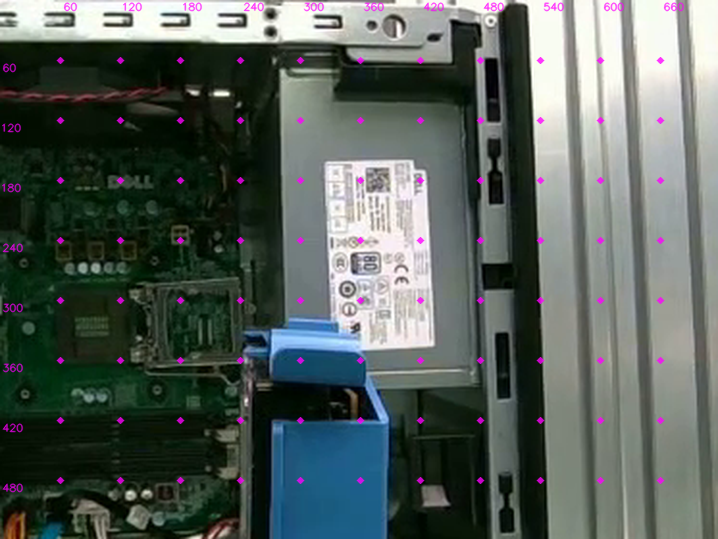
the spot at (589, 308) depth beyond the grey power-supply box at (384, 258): 7.6 inches.
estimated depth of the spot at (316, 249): 12.2 inches.
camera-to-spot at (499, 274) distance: 12.6 inches.
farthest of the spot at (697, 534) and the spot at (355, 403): The spot at (697, 534).
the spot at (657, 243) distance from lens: 20.4 inches.
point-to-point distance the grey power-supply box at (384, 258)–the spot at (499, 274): 1.9 inches.
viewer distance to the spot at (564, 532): 19.6 inches.
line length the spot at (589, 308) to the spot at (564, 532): 5.6 inches.
